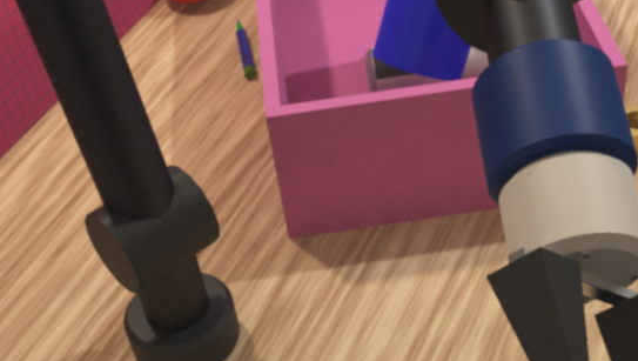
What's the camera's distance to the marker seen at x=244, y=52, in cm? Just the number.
100.5
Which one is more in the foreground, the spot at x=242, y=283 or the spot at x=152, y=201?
spot at x=152, y=201
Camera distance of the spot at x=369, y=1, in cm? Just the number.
106.4
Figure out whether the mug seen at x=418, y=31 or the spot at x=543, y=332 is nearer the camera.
spot at x=543, y=332
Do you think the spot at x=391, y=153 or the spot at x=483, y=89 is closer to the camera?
spot at x=483, y=89
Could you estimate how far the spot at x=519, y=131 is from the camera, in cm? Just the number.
44.2
